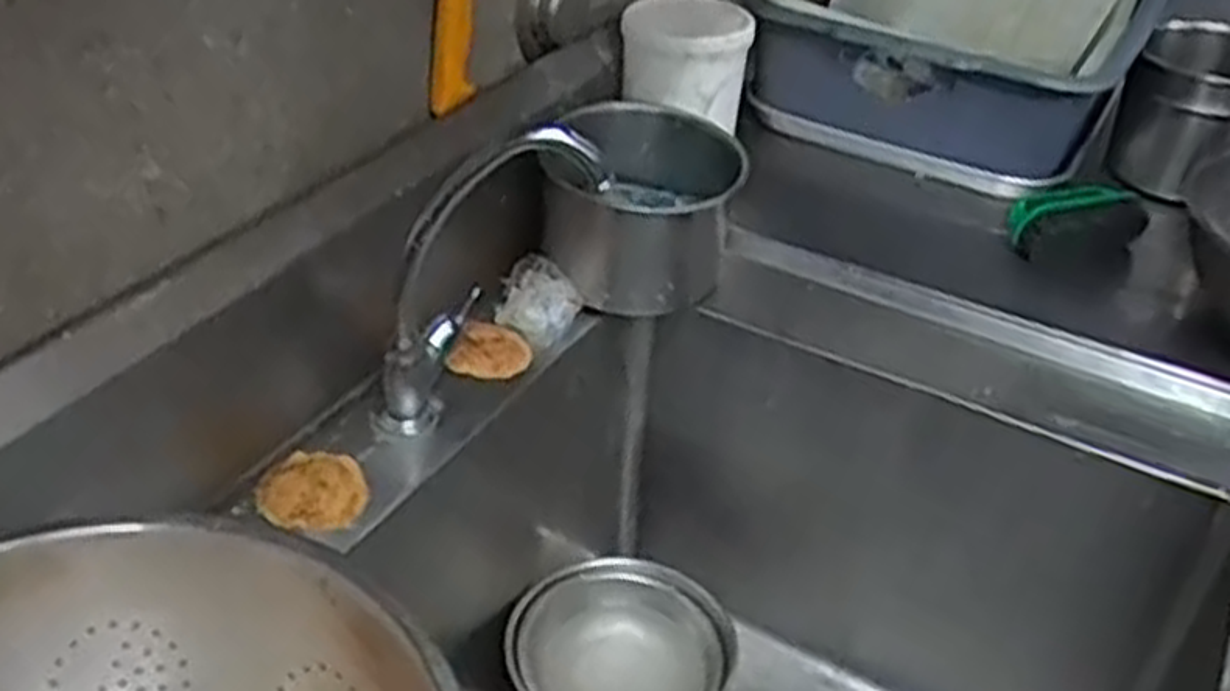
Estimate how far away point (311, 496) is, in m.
0.79
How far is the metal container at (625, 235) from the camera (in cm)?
101.6
